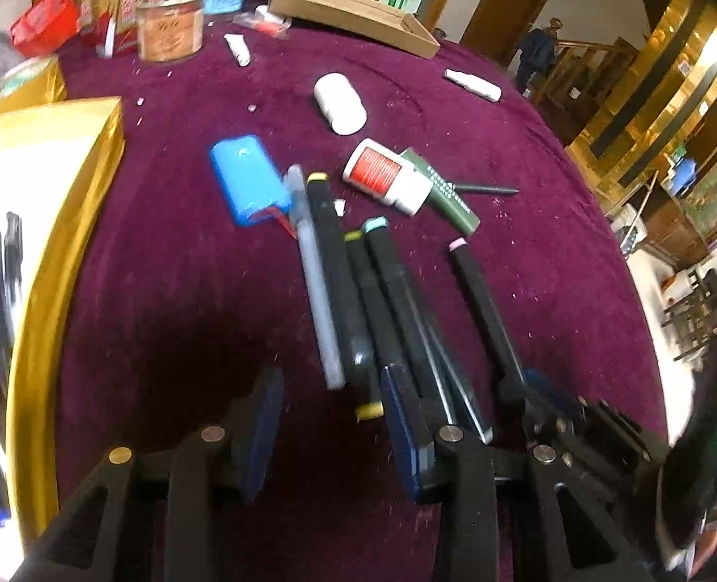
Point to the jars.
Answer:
[171,17]

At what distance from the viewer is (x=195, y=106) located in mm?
221

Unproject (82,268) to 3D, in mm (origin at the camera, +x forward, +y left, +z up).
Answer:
(128, 151, 13)

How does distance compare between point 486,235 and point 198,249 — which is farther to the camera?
point 486,235

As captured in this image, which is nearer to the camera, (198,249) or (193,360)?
(193,360)

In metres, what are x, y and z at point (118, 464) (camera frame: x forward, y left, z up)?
(0.055, 0.060, -0.045)

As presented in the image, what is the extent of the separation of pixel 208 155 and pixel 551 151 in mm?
502

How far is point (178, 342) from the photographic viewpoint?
5.35 inches

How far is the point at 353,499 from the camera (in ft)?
0.420

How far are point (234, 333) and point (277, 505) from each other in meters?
0.086

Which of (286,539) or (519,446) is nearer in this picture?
(286,539)

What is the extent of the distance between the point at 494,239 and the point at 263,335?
198mm

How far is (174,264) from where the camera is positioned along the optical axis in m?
0.153

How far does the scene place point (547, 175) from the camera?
1.198 ft

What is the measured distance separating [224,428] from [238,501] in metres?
0.022

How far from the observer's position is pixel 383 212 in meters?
0.221

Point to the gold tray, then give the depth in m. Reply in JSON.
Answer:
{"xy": [77, 240], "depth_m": 0.118}

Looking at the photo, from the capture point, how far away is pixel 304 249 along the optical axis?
0.577ft

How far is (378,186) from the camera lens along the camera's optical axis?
0.204 m
